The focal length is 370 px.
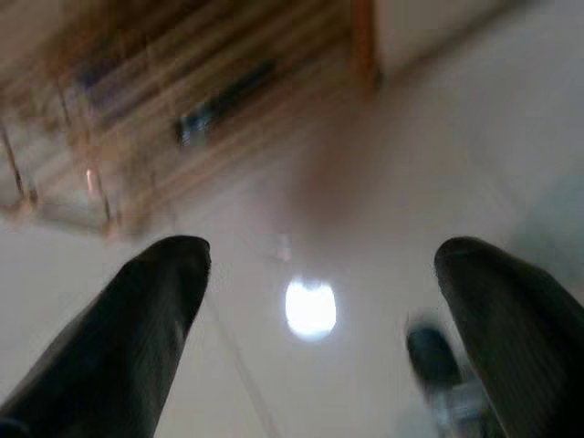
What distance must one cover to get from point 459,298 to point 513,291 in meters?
0.02

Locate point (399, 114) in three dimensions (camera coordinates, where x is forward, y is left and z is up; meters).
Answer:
(0.830, -0.232, 0.232)

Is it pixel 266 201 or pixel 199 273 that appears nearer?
pixel 199 273

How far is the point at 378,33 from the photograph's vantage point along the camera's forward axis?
29.28 inches

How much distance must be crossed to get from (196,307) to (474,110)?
2.974ft

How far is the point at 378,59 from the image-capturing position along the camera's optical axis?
81.3cm

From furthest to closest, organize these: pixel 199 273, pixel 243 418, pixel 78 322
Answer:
pixel 243 418
pixel 199 273
pixel 78 322

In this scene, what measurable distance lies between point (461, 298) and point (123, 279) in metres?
0.07

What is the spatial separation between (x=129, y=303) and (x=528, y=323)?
7.0 cm

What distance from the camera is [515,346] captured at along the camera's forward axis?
68 mm

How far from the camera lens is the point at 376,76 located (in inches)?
32.88

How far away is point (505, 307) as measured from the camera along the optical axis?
0.07 meters

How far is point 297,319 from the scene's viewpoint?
0.69m

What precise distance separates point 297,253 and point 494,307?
0.69 meters

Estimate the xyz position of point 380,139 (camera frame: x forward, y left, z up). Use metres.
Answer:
(0.825, -0.188, 0.175)

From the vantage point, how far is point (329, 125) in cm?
83.5

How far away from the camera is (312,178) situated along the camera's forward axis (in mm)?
815

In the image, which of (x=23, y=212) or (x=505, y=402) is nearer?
(x=505, y=402)

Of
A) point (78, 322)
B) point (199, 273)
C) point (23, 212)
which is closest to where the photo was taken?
point (78, 322)

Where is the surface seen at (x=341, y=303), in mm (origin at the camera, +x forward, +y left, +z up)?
(695, -87, -159)

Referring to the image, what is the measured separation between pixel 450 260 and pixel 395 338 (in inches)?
24.09

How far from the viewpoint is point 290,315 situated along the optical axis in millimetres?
699

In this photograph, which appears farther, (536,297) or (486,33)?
(486,33)
